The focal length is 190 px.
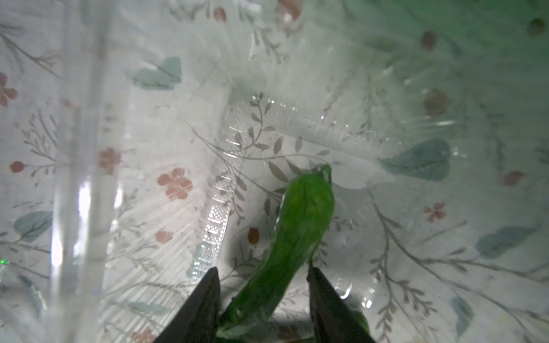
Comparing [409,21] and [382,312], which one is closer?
[409,21]

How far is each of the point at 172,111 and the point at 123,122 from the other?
2.5cm

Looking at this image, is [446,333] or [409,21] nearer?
[409,21]

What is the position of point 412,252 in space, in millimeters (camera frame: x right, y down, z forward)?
(77, 41, 101)

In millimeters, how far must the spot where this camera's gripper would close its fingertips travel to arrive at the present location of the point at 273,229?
22

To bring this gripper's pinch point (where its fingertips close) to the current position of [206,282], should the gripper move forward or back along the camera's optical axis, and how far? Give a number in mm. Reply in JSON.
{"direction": "back", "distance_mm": 18}

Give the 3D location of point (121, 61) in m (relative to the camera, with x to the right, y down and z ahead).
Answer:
(-0.066, -0.046, 0.088)

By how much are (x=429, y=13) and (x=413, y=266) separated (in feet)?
0.366

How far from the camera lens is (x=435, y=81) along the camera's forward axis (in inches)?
3.36

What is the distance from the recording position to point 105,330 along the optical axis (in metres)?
0.117

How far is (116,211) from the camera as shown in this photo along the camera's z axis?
0.102m

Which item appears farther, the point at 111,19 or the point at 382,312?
the point at 382,312

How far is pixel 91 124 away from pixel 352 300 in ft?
0.530

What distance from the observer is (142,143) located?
0.312 feet

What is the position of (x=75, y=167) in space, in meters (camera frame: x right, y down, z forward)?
(-0.098, 0.000, 0.099)

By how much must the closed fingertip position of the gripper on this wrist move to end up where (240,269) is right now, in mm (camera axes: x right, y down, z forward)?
(-15, 2, 11)

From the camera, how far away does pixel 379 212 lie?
0.097 m

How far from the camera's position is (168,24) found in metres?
0.085

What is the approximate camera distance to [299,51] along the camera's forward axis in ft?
0.279

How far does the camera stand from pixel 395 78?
86 mm

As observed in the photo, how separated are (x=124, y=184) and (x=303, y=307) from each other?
11.5cm

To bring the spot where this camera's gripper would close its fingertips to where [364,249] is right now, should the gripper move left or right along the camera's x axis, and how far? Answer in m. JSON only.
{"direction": "right", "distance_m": 0.051}

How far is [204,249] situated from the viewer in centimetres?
10.5

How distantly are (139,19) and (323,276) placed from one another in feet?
0.440

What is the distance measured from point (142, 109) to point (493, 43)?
15.8 cm
